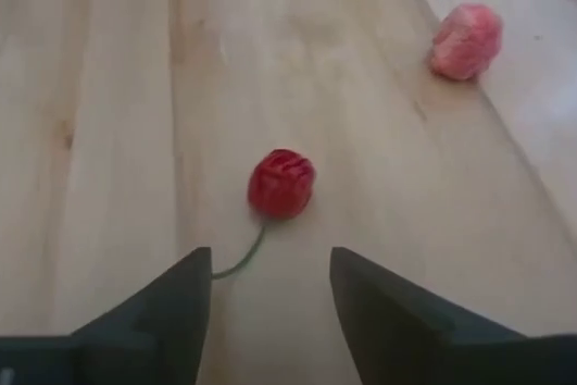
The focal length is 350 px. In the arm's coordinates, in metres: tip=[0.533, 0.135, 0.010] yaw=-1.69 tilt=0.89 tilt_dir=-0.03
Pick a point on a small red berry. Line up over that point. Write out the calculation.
Small red berry: at (280, 182)
Spot straight below the gripper: (278, 273)
Gap right in the picture ≈ 0.003 m
Gap up in the picture ≈ 0.029 m
Picture right, in the arm's axes = (cos(yaw), sin(yaw)) = (cos(-1.69), sin(-1.69)) = (-0.119, -0.993)
Picture up, in the arm's axes = (-sin(yaw), cos(yaw)) = (0.993, -0.119)
Move = gap right × picture right + gap up × picture up = 0.003 × (-0.119, -0.993) + 0.029 × (0.993, -0.119) = (0.028, -0.006) m
Target = tip + move = (0.533, 0.135) + (0.028, -0.006) = (0.561, 0.129) m
Length of the move = √(0.028² + (-0.006)²) = 0.029 m
Lined up before the move (within 0.02 m)? 0.029 ≥ 0.02, so no
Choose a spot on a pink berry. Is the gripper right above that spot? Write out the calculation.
Pink berry: at (464, 40)
Spot straight below the gripper: (278, 273)
Gap right in the picture ≈ 0.083 m
Gap up in the picture ≈ 0.091 m
Picture right, in the arm's axes = (cos(yaw), sin(yaw)) = (cos(-1.69), sin(-1.69)) = (-0.119, -0.993)
Picture up, in the arm's axes = (-sin(yaw), cos(yaw)) = (0.993, -0.119)
Move = gap right × picture right + gap up × picture up = 0.083 × (-0.119, -0.993) + 0.091 × (0.993, -0.119) = (0.080, -0.093) m
Target = tip + move = (0.533, 0.135) + (0.080, -0.093) = (0.613, 0.042) m
Length of the move = √(0.080² + (-0.093)²) = 0.123 m
Lined up (within 0.02 m)? 0.123 ≥ 0.02, so no
